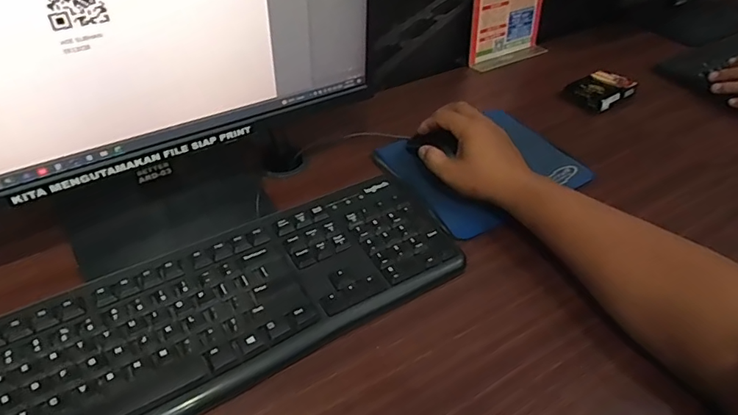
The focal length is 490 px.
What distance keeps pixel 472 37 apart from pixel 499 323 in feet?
1.632

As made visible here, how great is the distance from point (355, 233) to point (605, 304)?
23.1 cm

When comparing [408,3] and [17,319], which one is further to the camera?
[408,3]

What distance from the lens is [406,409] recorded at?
1.208ft

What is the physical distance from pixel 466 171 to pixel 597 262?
0.154 meters

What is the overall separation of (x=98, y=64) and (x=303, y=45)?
0.608ft

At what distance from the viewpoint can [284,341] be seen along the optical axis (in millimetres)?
398

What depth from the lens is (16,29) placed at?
35.0cm

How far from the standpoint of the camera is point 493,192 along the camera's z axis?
506 millimetres

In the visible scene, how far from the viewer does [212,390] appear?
0.369 metres

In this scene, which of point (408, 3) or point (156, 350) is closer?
point (156, 350)

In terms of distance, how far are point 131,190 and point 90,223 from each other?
0.166 feet

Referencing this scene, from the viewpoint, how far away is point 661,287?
0.389 m

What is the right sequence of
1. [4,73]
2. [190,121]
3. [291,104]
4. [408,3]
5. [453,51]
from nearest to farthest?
[4,73] < [190,121] < [291,104] < [408,3] < [453,51]

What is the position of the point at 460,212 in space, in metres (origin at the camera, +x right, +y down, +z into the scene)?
(0.098, 0.005, 0.532)

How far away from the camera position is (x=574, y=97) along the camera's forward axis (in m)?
0.709

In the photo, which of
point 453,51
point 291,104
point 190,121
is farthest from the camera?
point 453,51

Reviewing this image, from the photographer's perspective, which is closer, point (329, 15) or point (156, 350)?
point (156, 350)

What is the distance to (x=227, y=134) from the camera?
49.5cm

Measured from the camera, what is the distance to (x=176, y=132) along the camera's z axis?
463 mm

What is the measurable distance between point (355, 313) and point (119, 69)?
0.282 metres

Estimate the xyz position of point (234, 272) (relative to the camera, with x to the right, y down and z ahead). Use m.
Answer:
(-0.119, 0.058, 0.439)

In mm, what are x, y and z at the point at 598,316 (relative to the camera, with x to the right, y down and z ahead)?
(203, 97, 440)
